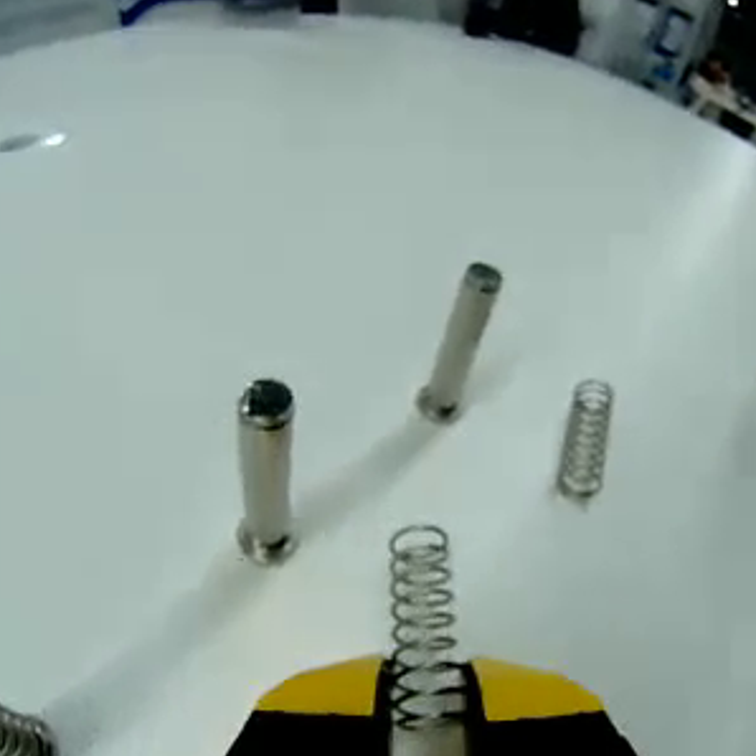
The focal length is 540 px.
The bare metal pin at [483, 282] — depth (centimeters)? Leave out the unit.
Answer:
15.2
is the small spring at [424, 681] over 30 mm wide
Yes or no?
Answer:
No.
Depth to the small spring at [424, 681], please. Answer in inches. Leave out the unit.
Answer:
4.5
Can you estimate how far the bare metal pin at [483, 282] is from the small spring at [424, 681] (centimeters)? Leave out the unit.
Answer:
10.8
